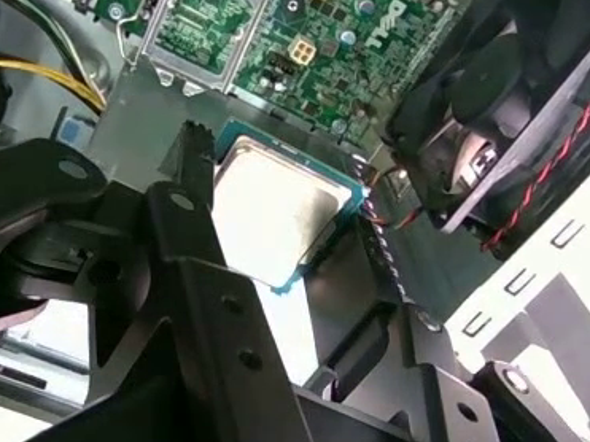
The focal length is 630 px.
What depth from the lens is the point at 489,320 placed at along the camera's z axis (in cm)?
22.9

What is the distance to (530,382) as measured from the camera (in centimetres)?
12.5

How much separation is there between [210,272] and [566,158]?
0.501 feet

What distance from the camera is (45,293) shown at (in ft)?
0.338

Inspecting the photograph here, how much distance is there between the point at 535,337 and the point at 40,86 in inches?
13.32

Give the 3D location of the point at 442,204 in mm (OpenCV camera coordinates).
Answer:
(53, -6, 236)

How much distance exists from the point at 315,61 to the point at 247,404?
28.0 cm

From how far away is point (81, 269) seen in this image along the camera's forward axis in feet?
0.345

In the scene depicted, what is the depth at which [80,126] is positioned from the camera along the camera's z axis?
34.8 centimetres

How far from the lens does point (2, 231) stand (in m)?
0.088

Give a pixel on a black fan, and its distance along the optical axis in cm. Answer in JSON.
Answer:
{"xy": [509, 88], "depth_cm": 23.0}

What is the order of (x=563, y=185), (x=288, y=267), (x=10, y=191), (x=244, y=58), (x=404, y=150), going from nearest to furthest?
(x=10, y=191), (x=288, y=267), (x=563, y=185), (x=404, y=150), (x=244, y=58)

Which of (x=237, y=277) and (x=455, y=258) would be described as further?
(x=455, y=258)

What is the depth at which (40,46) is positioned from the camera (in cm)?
32.3

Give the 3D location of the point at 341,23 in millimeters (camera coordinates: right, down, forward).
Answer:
(23, -99, 324)

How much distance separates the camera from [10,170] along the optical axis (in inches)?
3.84

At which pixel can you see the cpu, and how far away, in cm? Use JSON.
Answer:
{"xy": [275, 205], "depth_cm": 15.0}

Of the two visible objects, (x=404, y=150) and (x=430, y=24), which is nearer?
(x=404, y=150)

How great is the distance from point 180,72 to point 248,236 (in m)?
0.174
